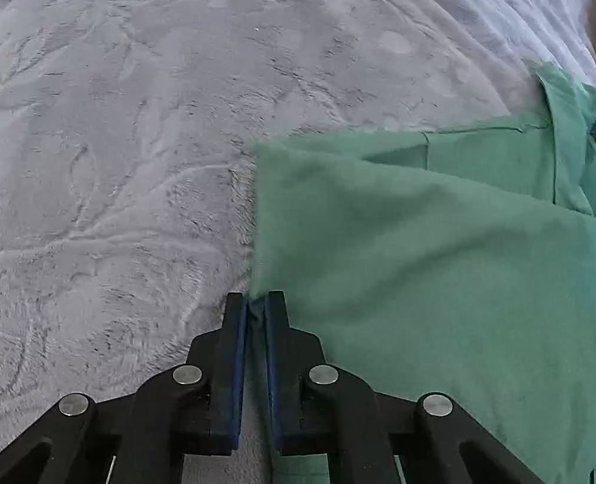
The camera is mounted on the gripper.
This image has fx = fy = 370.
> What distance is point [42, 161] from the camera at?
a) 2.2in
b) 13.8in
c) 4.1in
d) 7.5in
c
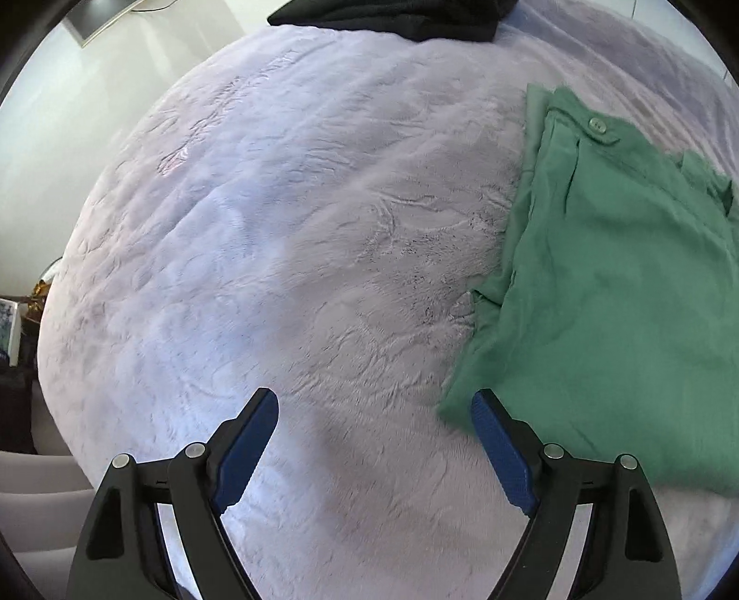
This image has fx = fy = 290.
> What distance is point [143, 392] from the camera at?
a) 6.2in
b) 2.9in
a
